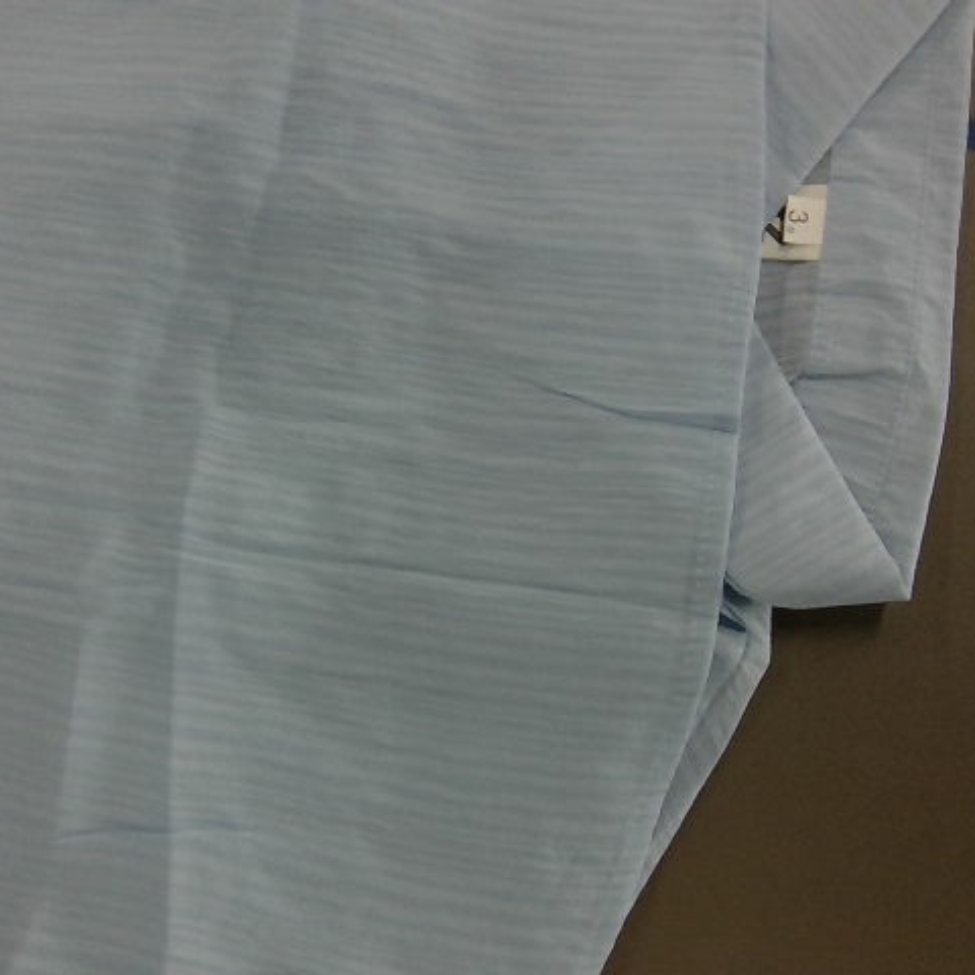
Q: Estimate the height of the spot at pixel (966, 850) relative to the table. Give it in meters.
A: 0.000 m
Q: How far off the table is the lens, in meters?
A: 0.277 m
